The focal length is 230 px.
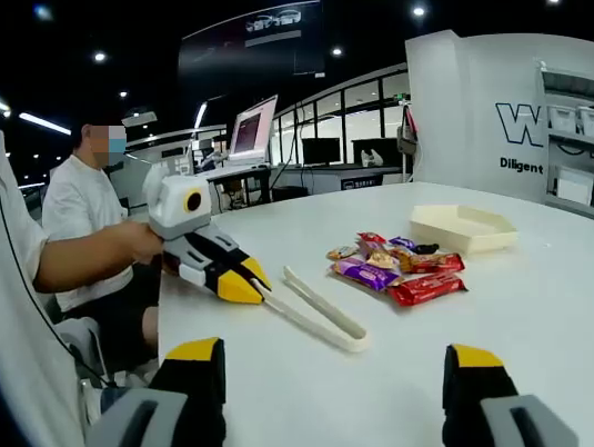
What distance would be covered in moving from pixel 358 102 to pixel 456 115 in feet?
7.66

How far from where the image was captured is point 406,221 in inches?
18.50

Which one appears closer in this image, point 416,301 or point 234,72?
point 416,301

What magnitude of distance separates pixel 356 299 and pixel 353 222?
28.2cm

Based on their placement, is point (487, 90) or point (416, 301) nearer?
point (416, 301)

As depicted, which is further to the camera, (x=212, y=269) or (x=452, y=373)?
(x=212, y=269)

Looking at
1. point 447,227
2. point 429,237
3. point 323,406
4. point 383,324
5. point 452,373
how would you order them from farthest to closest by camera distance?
point 447,227 > point 429,237 > point 383,324 > point 323,406 > point 452,373

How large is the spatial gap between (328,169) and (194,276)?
7.775ft

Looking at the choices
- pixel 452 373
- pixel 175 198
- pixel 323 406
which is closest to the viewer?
pixel 452 373

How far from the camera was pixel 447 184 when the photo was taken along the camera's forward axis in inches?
87.58

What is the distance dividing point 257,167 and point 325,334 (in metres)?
0.62

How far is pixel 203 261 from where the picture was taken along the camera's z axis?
246 mm

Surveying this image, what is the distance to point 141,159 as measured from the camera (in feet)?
15.31

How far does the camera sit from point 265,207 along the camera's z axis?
2.417 ft

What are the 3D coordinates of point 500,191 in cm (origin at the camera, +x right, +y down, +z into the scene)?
(223.6, -40.8, 185.7)

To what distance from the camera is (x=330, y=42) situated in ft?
8.97

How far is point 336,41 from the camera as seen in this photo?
269.6 cm

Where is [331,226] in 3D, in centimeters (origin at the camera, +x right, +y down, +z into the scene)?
(7.2, 0.6, 48.3)

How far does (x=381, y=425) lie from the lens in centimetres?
9.2

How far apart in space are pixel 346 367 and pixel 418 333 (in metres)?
0.07

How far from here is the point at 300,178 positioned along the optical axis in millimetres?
2811

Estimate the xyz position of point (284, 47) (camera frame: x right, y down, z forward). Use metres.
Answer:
(-0.068, -0.617, 0.647)

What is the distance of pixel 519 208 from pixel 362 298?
30.18 inches
